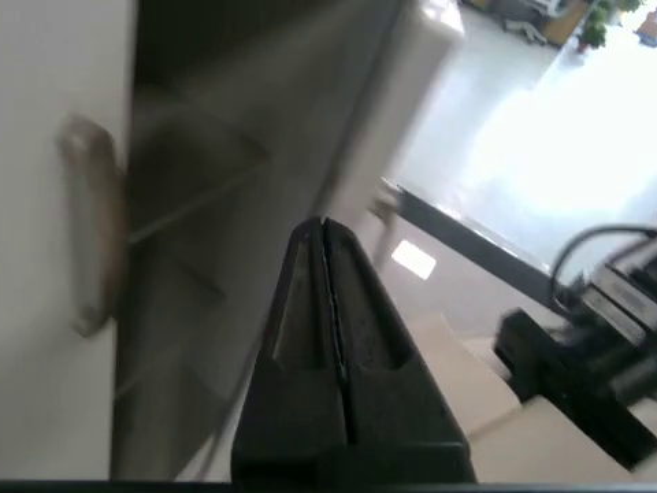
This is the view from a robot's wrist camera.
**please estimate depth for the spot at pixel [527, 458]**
24.2 centimeters

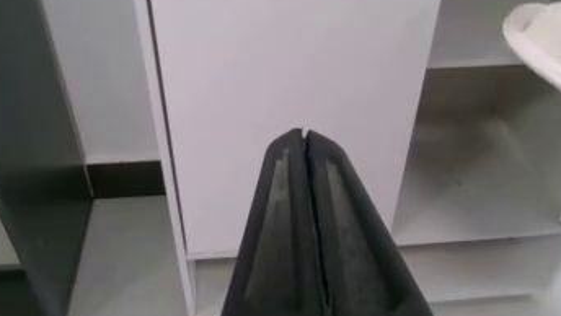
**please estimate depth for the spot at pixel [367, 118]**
48.7 centimeters

